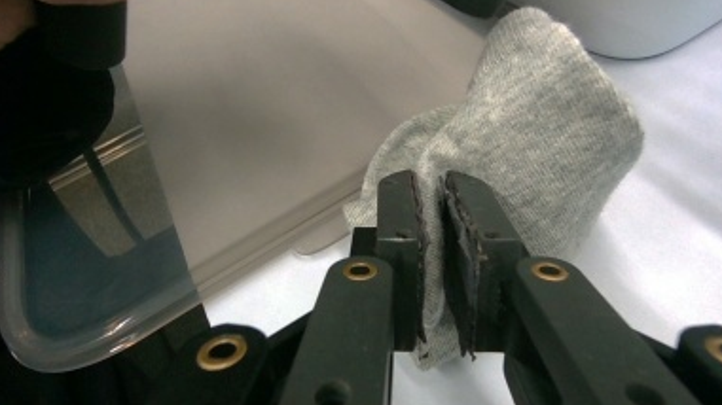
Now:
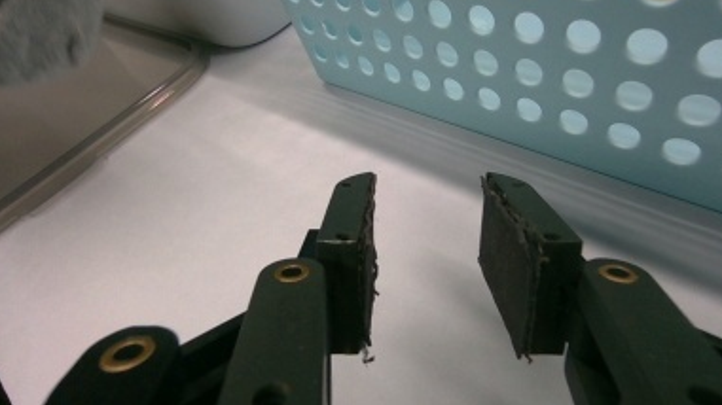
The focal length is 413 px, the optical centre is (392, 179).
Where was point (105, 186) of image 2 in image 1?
hidden
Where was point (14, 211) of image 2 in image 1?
[289, 239]
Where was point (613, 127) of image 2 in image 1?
out of view
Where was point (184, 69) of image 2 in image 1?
hidden
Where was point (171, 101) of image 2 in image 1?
hidden
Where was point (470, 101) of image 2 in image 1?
out of view
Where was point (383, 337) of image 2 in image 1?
out of view
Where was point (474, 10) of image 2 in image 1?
out of view
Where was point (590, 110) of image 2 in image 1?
out of view
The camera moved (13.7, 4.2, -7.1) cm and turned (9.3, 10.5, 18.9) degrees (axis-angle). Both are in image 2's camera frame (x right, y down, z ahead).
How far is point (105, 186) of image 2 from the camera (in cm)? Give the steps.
In image 1: hidden, so can't triangulate
Estimated depth ≈ 20.2 cm
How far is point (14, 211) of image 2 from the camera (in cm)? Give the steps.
In image 1: (289, 239)
Lens distortion: small
Corrected for the turn = (289, 239) rotated by (-9.3, -10.5, -18.9) degrees = (238, 362)
Shift in x = 238 - 14 = 224 px
Pixels from centre = 238 - 392 = -154 px
Depth = (focal length × move right - pixels from centre × move ahead) / shift = (413 × 13.7 - (-154) × (-7.1)) / 224 = (5658.1 - 1093.4) / 224 = 4564.7 / 224 = 20.4 cm
